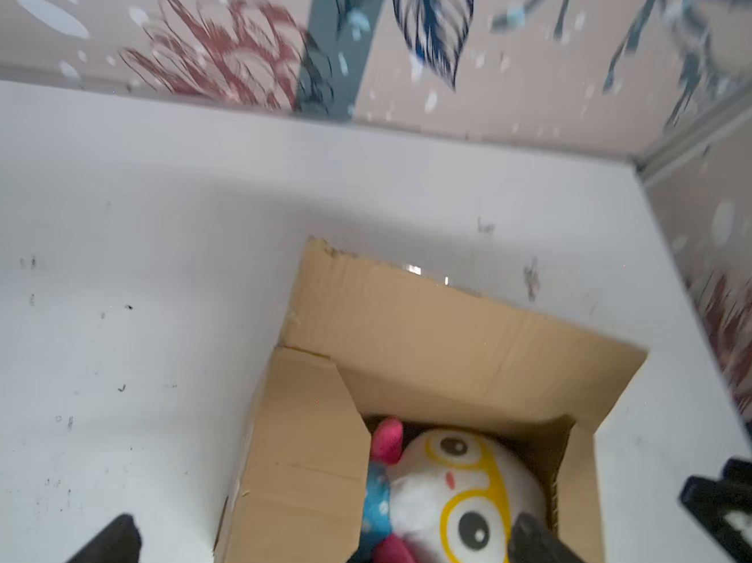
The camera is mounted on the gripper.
Answer right or left: which side of the plush toy is the gripper on in the image?
Answer:
Left
Along the horizontal axis, does the gripper sit right of the box at (390, 344)?
Answer:
No
Picture-wise, is the plush toy up or down from the box at (390, 344)?
Answer:
Down
